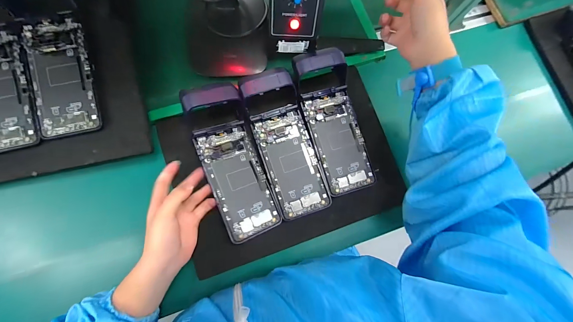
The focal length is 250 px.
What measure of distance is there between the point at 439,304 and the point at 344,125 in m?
0.267

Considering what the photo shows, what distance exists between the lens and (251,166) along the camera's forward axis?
374 mm

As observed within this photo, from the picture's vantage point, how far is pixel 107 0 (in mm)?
377

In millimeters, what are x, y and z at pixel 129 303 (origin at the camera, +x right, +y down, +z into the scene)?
(-177, 161, 282)

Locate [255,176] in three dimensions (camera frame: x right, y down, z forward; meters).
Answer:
(-0.046, 0.024, 0.373)

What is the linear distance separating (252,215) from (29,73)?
354 mm

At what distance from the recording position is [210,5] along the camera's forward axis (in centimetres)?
39.9

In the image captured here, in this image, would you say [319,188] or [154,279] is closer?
[154,279]

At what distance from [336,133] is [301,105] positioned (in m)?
0.072

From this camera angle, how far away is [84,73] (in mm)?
339

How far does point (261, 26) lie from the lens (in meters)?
0.407

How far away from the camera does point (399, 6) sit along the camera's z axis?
1.138 ft

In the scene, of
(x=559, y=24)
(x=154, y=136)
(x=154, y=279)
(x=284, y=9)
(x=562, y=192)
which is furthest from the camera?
(x=562, y=192)

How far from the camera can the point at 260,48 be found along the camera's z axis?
16.12 inches

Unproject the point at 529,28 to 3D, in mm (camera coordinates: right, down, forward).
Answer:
(488, -267, 502)

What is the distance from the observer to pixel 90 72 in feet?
1.122

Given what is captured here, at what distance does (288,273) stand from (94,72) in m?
0.376

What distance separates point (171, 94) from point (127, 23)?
4.69 inches

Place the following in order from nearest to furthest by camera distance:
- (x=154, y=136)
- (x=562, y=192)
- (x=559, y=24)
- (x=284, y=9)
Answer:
(x=284, y=9), (x=154, y=136), (x=559, y=24), (x=562, y=192)

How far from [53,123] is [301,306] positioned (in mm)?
388

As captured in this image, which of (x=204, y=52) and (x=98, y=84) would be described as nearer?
(x=98, y=84)

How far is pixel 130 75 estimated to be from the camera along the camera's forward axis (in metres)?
0.354
